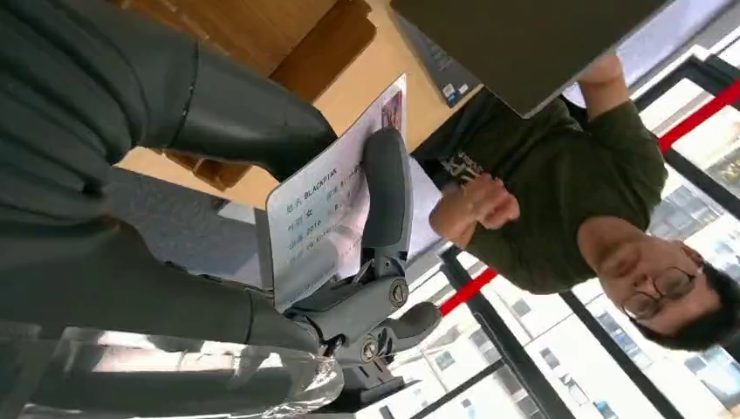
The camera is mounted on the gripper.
Operator: Which one is less deep in the scene, point x=425, y=68 or point x=544, y=50? Use a full sentence.
Robot: Weighing point x=425, y=68 against point x=544, y=50 for camera distance, the nearer is point x=544, y=50.
Operator: Guess how far point x=558, y=333 is from the lens. I need it in millimeters. Use a full sentence.
Robot: From where the picture was taken, point x=558, y=333 is about 3040 millimetres away.
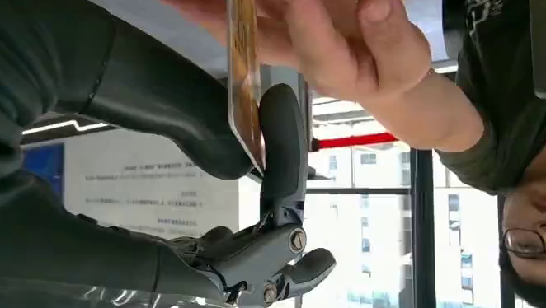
Operator: Which one is less deep in the scene, point x=166, y=35 or point x=54, y=133? Use a full sentence.
Robot: Weighing point x=166, y=35 against point x=54, y=133 for camera distance, the nearer is point x=166, y=35.
Operator: Guess how far point x=135, y=183 is from the lens. I need it in millimeters. Use a full sentence.
Robot: From where the picture was taken, point x=135, y=183 is about 4095 millimetres away.
